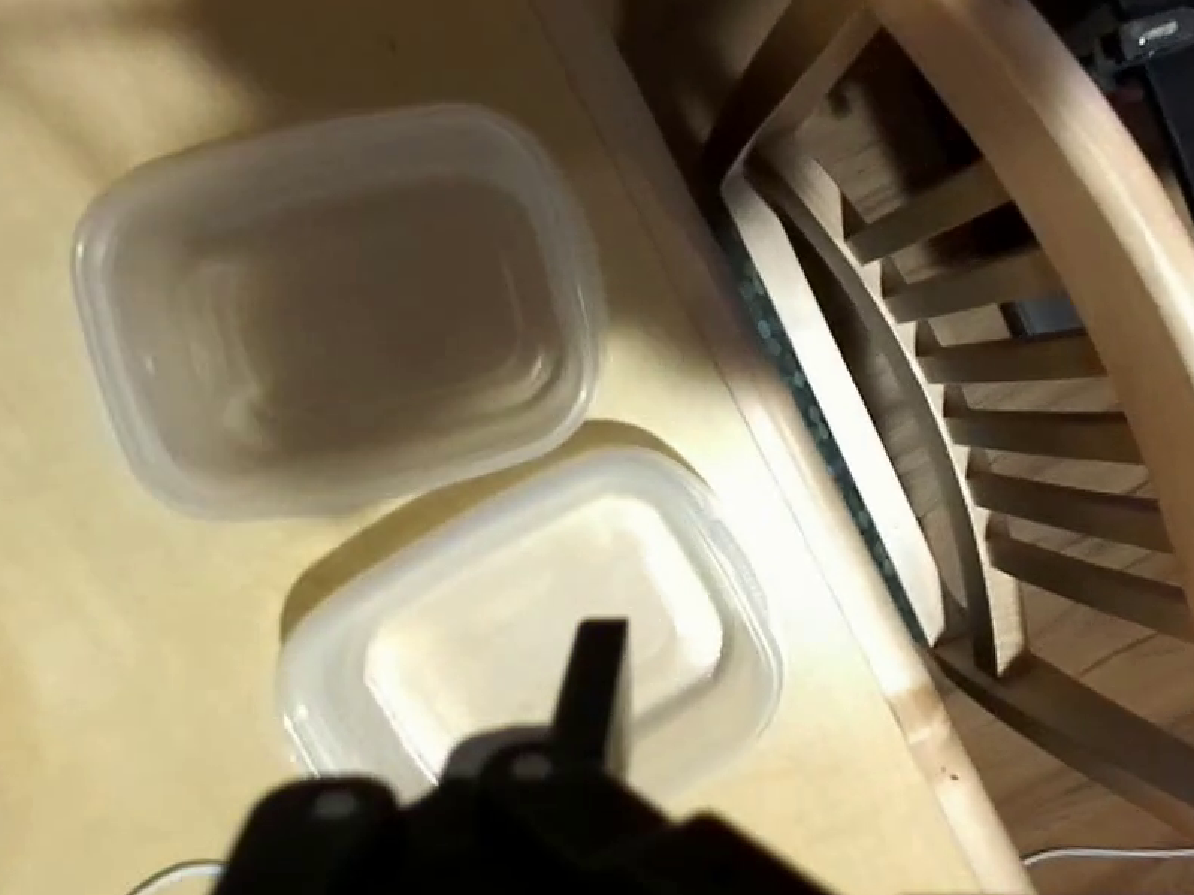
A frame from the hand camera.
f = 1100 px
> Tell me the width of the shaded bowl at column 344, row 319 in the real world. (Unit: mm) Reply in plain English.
From the image, the width of the shaded bowl at column 344, row 319 is estimated at 217 mm.
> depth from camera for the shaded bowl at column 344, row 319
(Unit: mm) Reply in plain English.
From where the picture was taken, the shaded bowl at column 344, row 319 is about 517 mm away.
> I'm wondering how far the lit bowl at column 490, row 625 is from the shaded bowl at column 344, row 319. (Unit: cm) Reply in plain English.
The estimated distance from the lit bowl at column 490, row 625 to the shaded bowl at column 344, row 319 is 16.3 cm.
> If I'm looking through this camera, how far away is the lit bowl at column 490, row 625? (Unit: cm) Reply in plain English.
The lit bowl at column 490, row 625 appears at a camera distance of 55.1 cm.
